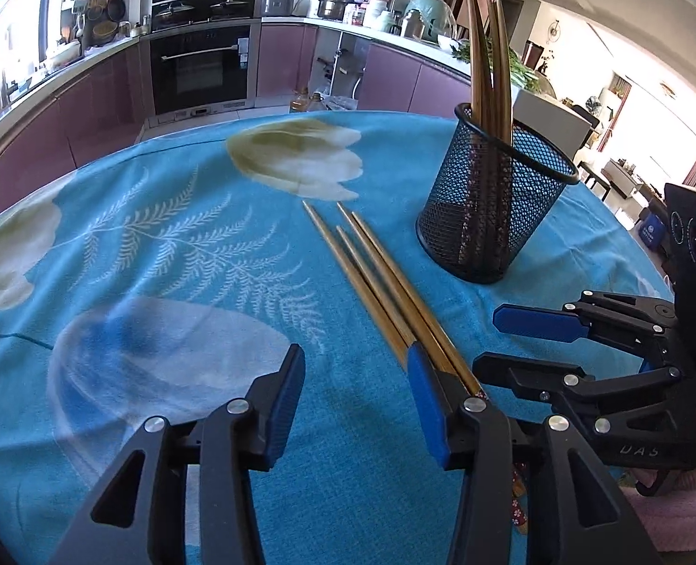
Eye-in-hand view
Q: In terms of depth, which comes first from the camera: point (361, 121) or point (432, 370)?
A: point (432, 370)
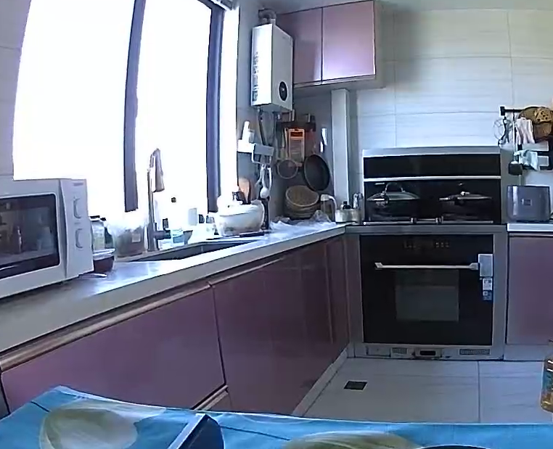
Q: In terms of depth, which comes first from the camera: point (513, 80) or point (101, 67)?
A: point (101, 67)
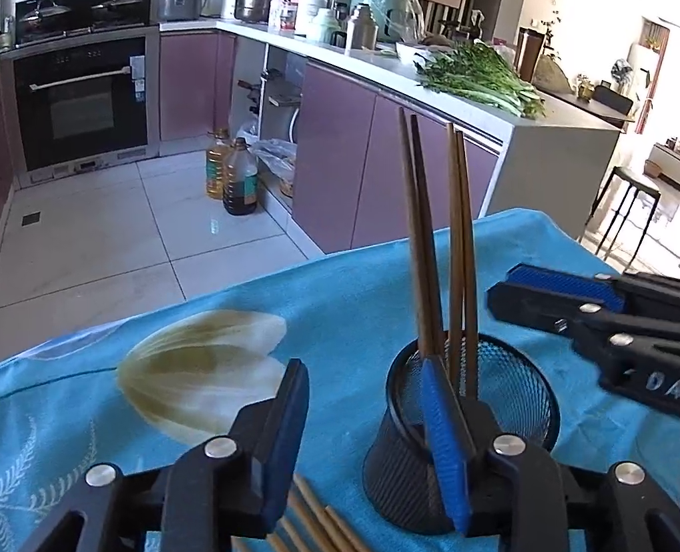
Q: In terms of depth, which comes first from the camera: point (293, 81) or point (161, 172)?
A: point (293, 81)
